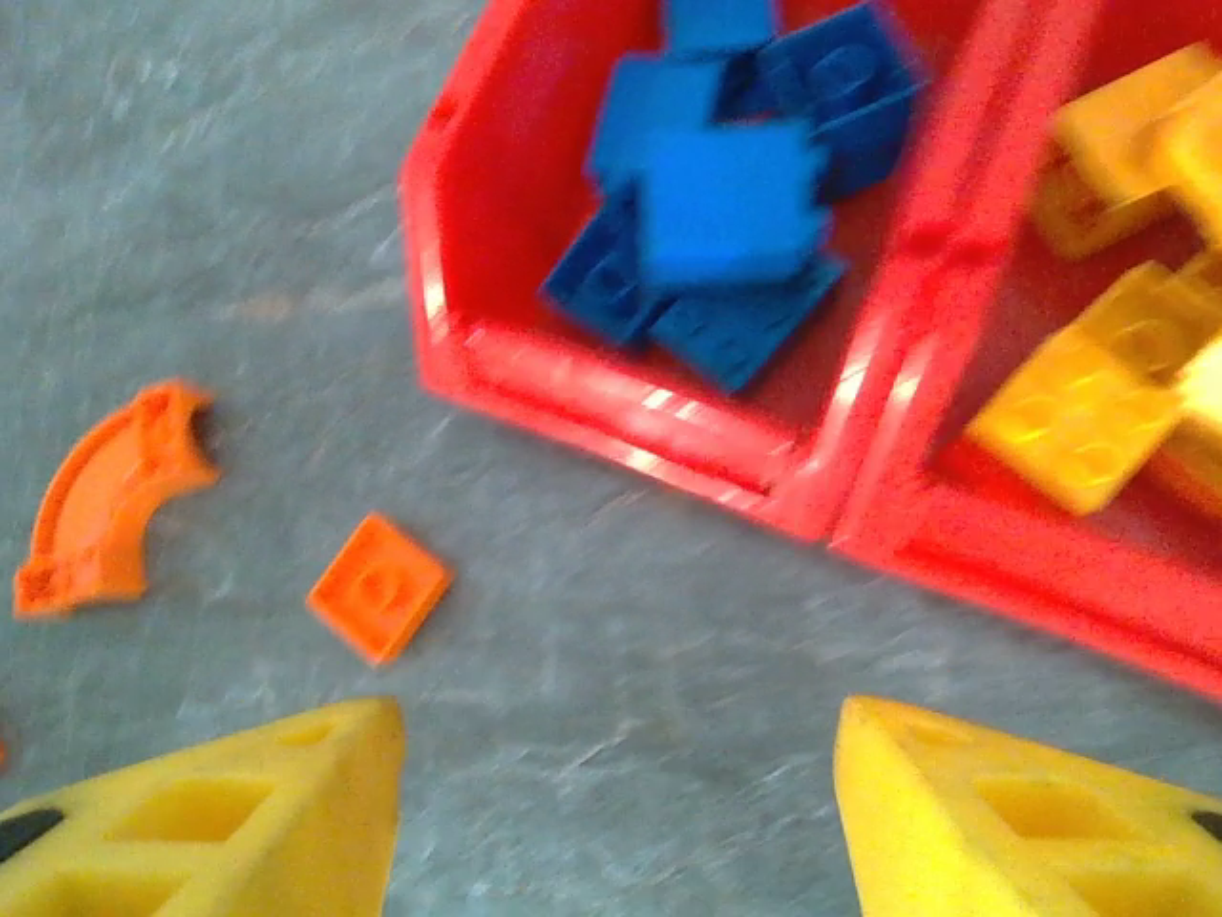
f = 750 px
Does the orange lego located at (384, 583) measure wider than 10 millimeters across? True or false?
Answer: True
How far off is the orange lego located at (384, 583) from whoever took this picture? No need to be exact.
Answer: Approximately 225 millimeters.
